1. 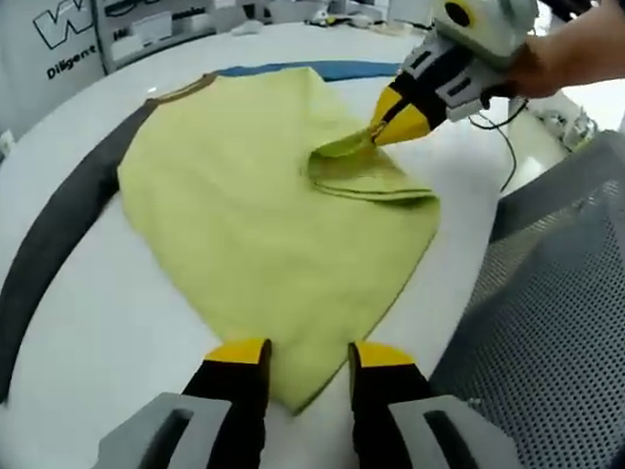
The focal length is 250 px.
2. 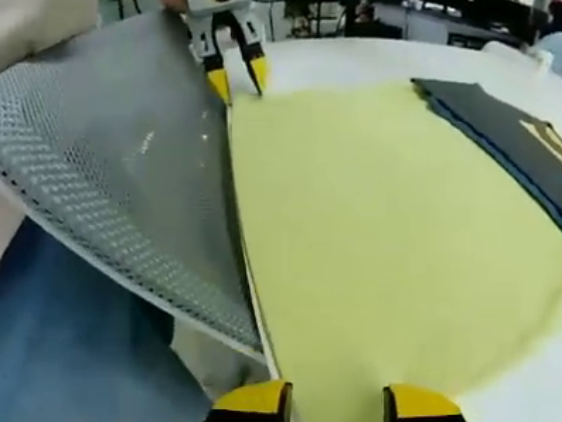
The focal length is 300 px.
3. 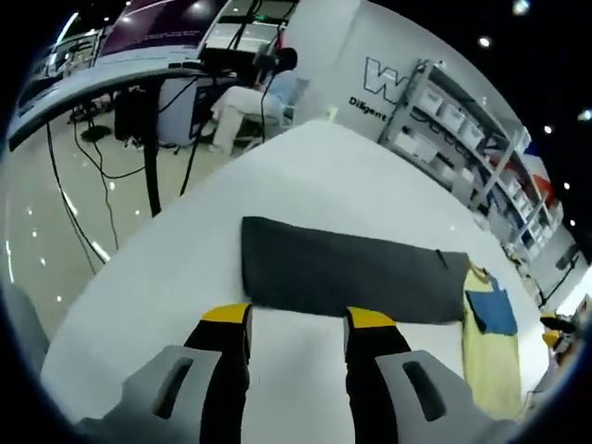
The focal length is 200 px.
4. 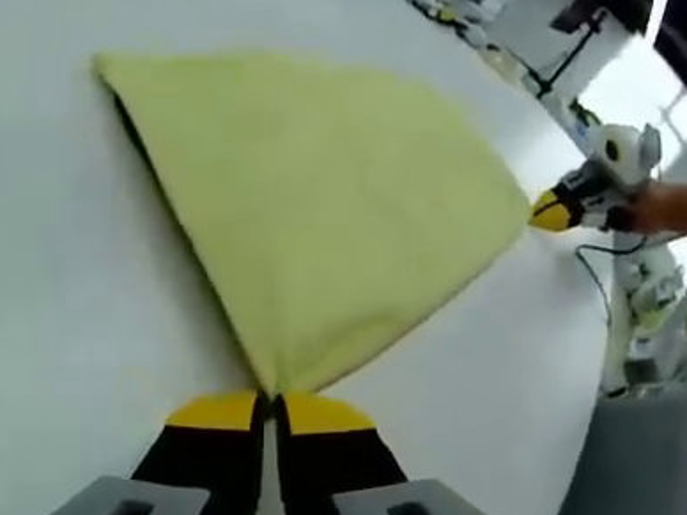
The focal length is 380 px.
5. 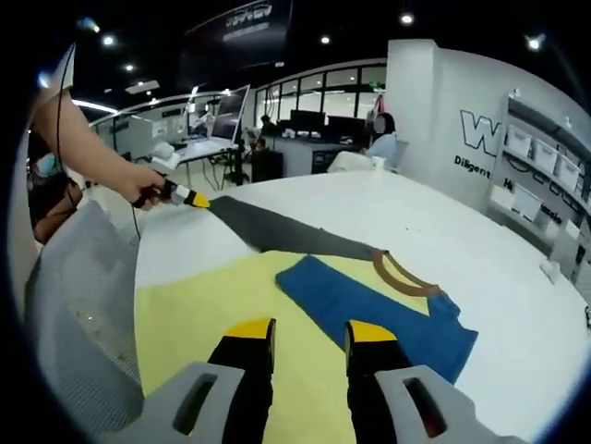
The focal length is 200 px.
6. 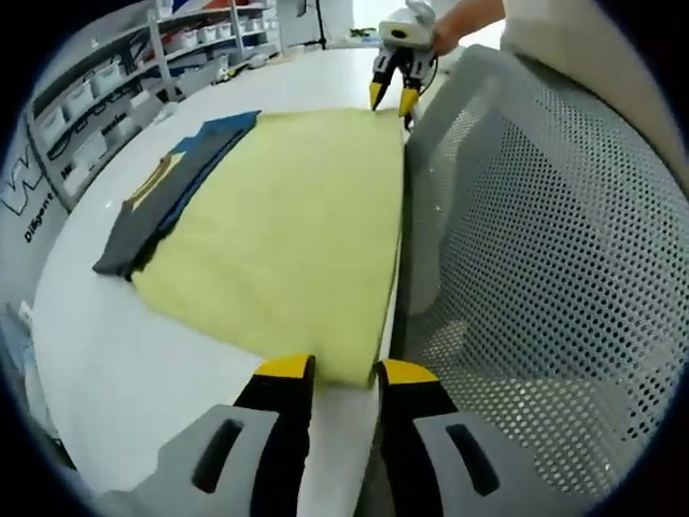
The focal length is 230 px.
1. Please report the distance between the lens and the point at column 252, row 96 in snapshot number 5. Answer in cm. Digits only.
527.8
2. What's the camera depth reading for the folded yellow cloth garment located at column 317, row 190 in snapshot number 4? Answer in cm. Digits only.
20.0
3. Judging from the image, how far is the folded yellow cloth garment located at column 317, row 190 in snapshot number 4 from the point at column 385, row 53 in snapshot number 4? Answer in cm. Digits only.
36.2
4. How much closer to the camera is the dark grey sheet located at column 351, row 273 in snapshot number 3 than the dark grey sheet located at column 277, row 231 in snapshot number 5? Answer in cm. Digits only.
22.1
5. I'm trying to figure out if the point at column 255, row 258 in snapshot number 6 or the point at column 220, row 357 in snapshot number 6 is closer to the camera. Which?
point at column 220, row 357 in snapshot number 6
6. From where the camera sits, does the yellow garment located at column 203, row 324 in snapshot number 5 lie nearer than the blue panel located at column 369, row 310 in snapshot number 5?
Yes
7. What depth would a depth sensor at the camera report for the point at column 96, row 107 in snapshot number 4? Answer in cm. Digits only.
15.0
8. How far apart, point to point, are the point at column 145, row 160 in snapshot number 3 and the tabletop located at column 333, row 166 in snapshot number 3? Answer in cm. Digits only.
43.2
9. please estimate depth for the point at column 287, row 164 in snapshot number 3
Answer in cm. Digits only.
31.6
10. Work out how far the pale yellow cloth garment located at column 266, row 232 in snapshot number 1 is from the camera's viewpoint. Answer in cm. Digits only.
16.7
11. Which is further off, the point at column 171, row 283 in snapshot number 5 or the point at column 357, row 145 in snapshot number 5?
point at column 357, row 145 in snapshot number 5
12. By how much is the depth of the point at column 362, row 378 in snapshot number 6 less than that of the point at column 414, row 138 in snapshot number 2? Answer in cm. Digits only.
14.9
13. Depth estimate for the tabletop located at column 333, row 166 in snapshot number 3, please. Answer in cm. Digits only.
38.2
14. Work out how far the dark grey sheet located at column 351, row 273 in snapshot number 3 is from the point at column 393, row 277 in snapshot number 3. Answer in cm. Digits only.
6.1
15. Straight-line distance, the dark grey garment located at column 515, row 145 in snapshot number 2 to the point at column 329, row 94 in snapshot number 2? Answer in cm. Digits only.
23.5
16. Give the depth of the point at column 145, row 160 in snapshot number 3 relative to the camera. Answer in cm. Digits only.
33.8
